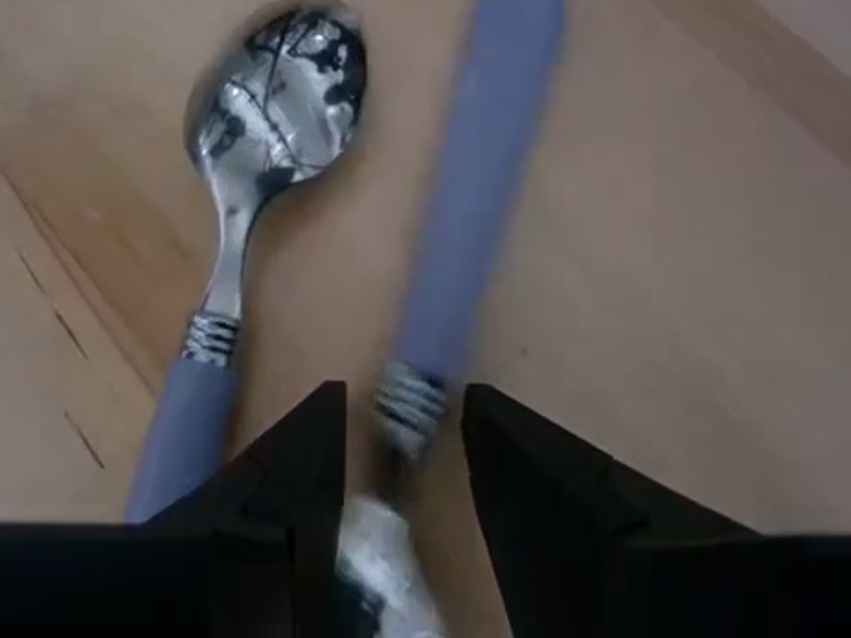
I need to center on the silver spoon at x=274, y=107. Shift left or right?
left

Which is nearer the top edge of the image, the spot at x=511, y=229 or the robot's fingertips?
the spot at x=511, y=229

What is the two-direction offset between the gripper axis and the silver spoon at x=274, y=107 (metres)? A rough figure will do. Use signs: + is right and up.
-0.03, 0.05

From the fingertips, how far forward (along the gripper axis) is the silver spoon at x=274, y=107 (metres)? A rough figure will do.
0.02

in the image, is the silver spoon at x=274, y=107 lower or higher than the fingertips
higher

